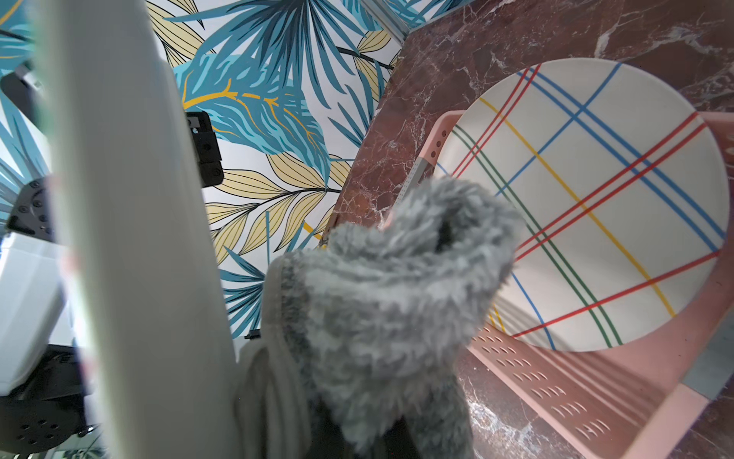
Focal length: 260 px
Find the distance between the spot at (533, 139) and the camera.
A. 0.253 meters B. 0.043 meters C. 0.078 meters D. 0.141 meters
A
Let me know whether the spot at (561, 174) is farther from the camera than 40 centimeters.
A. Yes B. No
B
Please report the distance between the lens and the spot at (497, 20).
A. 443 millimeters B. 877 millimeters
A
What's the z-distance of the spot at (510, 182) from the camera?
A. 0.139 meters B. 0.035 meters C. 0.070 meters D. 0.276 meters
D
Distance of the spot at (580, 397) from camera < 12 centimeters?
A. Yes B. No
B
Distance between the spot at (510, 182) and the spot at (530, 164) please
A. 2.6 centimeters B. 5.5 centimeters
A
